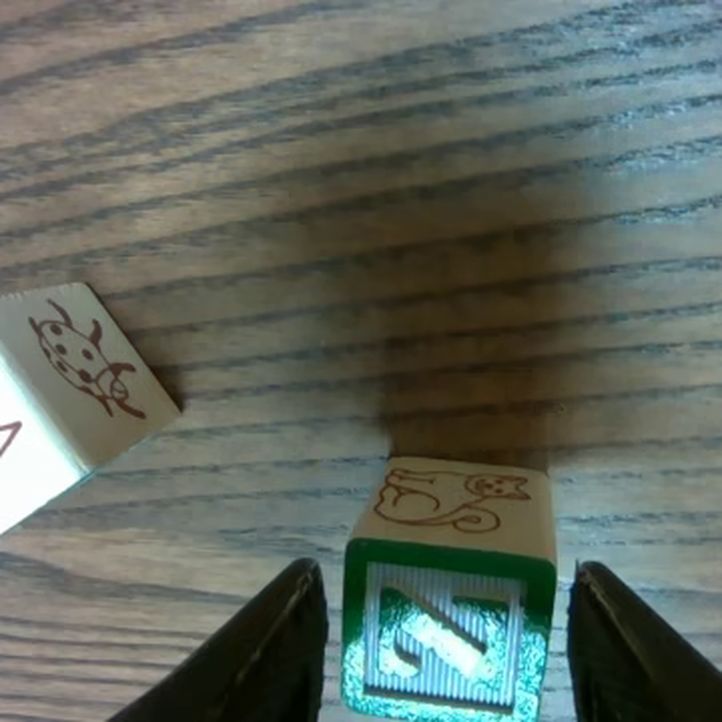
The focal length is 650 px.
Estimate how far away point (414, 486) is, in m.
0.11
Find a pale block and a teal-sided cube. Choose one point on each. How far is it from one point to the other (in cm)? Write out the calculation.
Pale block: at (15, 398), depth ≈ 9.3 cm
Teal-sided cube: at (452, 550), depth ≈ 9.0 cm
Difference in the image plane ≈ 6.6 cm
Depth difference = 9.3 - 9.0 = 0.3 cm
Distance = √(difference in the image plane² + depth difference²) = √(6.6² + 0.3²) = 6.6 cm
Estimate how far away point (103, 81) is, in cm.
11.1
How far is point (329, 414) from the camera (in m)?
0.12
